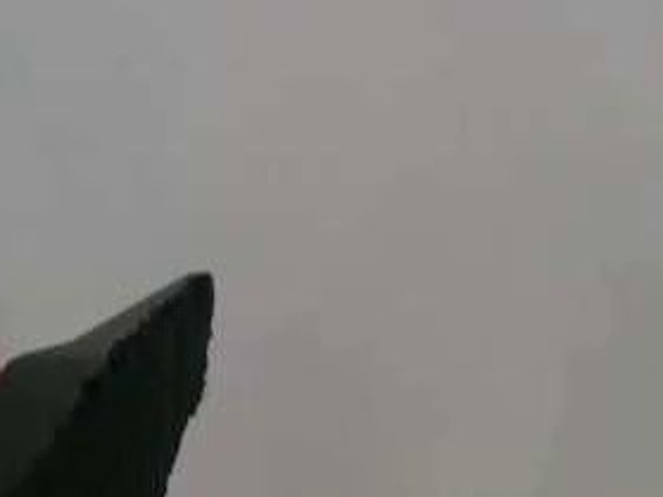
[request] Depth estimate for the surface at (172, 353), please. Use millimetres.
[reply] 113 mm or so.
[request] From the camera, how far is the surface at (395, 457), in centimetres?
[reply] The camera is 54.8 cm from the surface at (395, 457).
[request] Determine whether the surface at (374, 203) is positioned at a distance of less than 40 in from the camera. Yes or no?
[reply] yes
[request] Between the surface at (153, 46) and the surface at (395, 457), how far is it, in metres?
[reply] Straight line: 0.264 m.
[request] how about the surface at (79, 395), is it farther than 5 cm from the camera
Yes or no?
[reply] yes
